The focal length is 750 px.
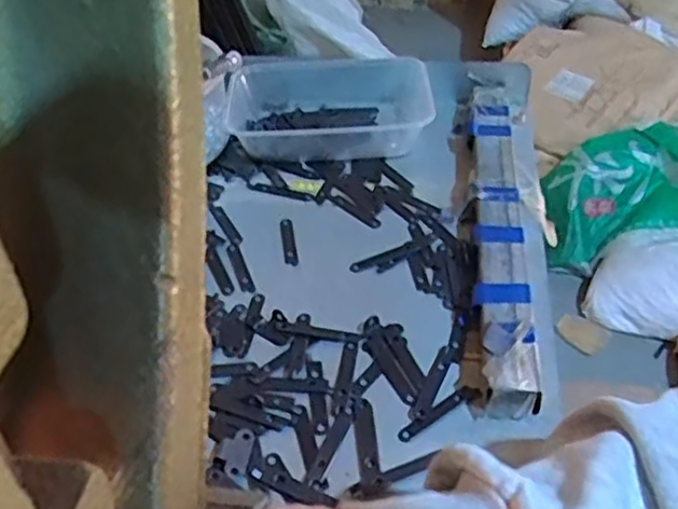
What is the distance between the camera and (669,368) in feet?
4.92

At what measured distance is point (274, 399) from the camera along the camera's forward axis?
0.41 meters

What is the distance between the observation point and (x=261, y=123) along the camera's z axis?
0.64 metres

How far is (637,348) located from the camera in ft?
4.98

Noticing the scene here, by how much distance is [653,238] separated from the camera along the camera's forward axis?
159.9cm

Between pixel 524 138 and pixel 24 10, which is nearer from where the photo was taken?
pixel 24 10

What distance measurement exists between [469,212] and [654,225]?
4.173 ft

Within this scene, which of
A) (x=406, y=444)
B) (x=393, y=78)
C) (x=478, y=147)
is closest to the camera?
(x=406, y=444)

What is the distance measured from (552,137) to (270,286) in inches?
60.10

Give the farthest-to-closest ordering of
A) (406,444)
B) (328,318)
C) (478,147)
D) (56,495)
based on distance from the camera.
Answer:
(478,147) → (328,318) → (406,444) → (56,495)

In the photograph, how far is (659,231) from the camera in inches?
63.51

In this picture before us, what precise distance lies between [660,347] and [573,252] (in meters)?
0.28

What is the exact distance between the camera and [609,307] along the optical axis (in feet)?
5.04

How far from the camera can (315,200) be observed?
563 mm

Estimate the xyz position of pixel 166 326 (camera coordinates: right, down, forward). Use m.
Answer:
(-0.028, 0.012, 0.124)

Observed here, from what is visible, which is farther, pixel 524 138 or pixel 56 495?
pixel 524 138

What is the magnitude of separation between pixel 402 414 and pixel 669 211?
4.841ft

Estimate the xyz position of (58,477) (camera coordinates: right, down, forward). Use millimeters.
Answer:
(-38, 30, 103)

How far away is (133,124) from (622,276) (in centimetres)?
154.8

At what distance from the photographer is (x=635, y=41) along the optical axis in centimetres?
200.6

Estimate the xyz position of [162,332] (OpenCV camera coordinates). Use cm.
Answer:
(-2.9, 1.3, 12.4)

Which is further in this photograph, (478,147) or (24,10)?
(478,147)

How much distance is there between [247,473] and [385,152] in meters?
0.30
